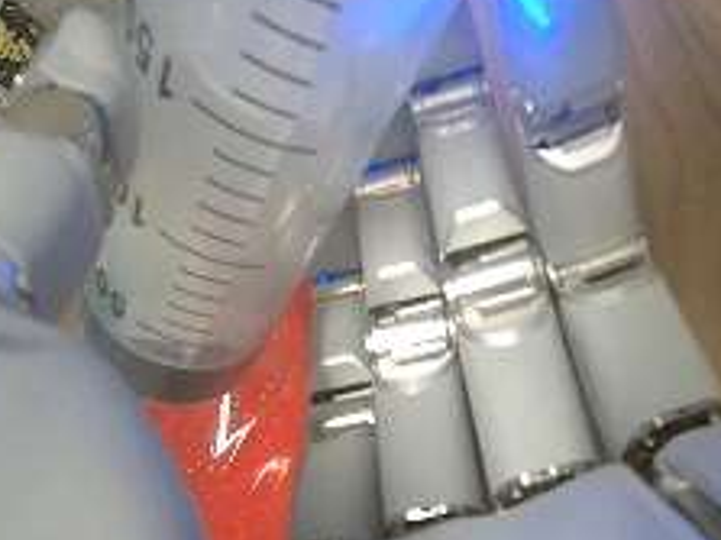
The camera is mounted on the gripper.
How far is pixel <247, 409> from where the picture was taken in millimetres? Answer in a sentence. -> The camera sees pixel <247, 409> at a depth of 320 millimetres.
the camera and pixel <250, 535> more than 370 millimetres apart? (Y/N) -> N.
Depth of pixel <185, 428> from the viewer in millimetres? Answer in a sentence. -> In this image, the depth of pixel <185, 428> is roughly 327 millimetres.
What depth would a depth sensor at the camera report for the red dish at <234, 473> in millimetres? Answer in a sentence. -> The depth of the red dish at <234, 473> is 305 millimetres.
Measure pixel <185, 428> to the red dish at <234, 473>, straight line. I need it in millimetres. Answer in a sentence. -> The distance separating pixel <185, 428> and the red dish at <234, 473> is roughly 36 millimetres.
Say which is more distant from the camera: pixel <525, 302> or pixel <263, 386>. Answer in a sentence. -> Between pixel <525, 302> and pixel <263, 386>, the more distant from the lens is pixel <263, 386>.
